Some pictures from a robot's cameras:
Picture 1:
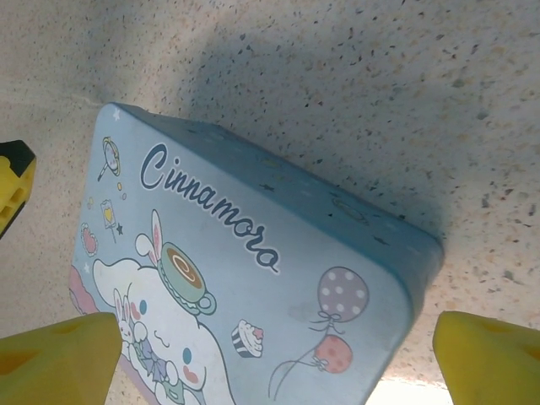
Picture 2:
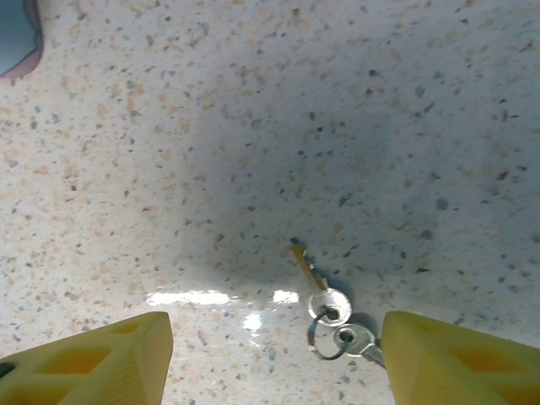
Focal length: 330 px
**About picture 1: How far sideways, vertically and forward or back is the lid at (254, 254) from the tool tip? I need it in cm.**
Left by 0.7 centimeters; up by 0.6 centimeters; forward by 2.8 centimeters

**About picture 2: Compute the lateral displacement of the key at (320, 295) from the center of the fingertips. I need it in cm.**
Right by 1.5 centimeters

